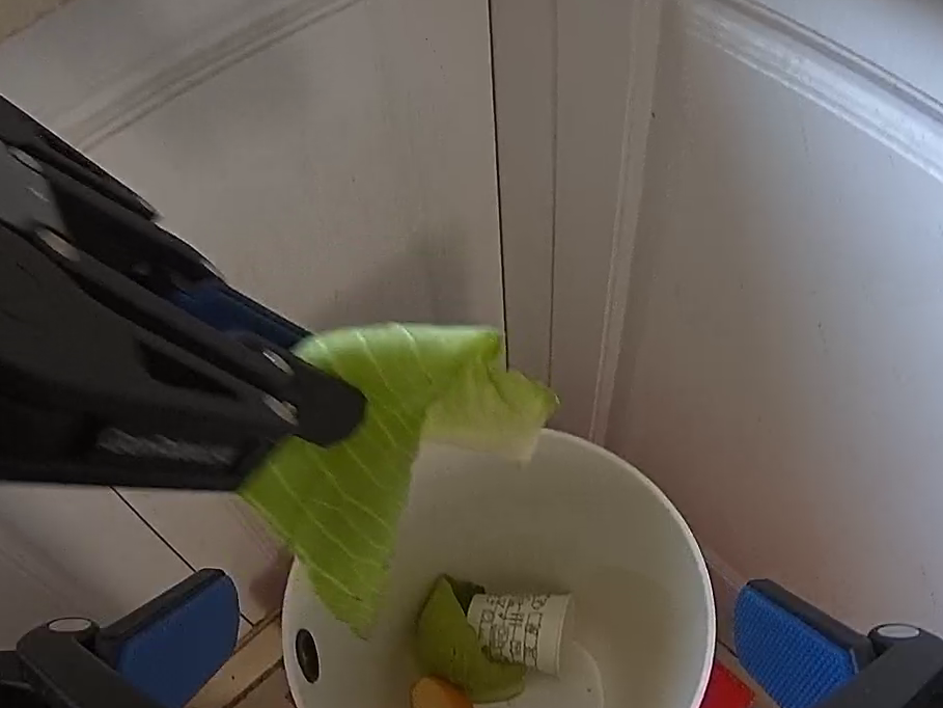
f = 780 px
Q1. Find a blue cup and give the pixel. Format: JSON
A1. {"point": null}

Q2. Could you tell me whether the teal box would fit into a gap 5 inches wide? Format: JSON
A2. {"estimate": null}

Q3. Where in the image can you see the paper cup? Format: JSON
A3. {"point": [519, 628]}

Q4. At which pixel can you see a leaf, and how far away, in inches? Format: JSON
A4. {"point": [360, 479], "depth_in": 8.5}

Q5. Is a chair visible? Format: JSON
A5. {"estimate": false}

